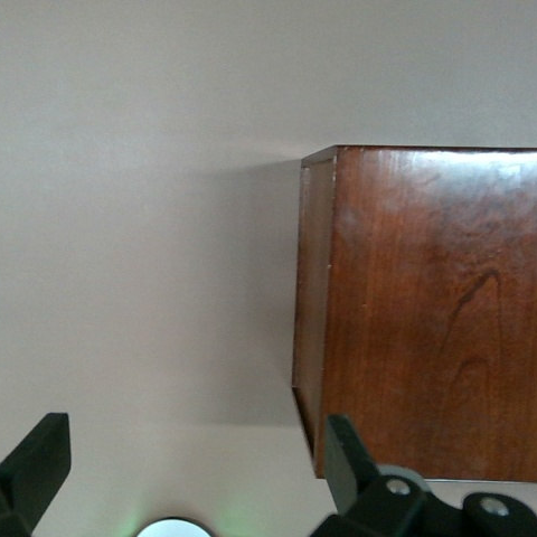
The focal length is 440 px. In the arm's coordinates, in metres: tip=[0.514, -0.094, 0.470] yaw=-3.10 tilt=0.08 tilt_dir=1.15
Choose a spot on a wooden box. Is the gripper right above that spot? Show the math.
Wooden box: at (437, 313)
Where the gripper would land: (228, 264)
Offset right in the picture: about 0.210 m
Offset up in the picture: about -0.022 m
Picture right, in the arm's axes = (cos(yaw), sin(yaw)) = (cos(-3.10), sin(-3.10)) = (-0.999, -0.042)
Picture up, in the arm's axes = (-sin(yaw), cos(yaw)) = (0.042, -0.999)
Move = offset right * picture right + offset up * picture up = 0.210 * (-0.999, -0.042) + (-0.022) * (0.042, -0.999) = (-0.211, 0.013) m
New position = tip + move = (0.514, -0.094) + (-0.211, 0.013) = (0.303, -0.081) m
Distance to move = sqrt((-0.211)^2 + 0.013^2) = 0.211 m
Lined up (within 0.02 m)? 0.211 >= 0.02, so no
